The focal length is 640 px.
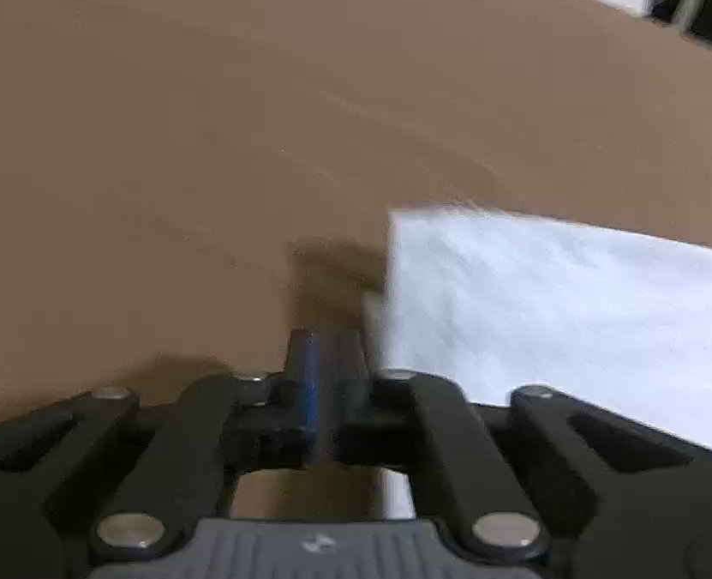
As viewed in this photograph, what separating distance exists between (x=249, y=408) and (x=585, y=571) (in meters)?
0.066

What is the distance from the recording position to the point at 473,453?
8.3cm

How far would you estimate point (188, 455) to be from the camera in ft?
0.265

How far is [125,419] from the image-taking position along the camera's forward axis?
0.298 feet

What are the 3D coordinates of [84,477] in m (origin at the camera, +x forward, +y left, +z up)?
(0.076, 0.035, -0.025)

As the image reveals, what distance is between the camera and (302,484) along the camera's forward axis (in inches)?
6.24

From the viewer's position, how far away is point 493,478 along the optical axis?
77 mm

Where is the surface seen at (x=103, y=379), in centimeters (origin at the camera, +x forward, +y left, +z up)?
(16.3, 6.8, -2.5)

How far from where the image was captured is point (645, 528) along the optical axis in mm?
62

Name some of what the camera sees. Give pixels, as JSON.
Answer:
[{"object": "bare table", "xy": [134, 94]}]

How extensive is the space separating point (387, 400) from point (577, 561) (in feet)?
0.186

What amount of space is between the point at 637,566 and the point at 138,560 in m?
0.050

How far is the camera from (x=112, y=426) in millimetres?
87

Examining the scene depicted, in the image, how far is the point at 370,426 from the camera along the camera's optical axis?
10.7 cm
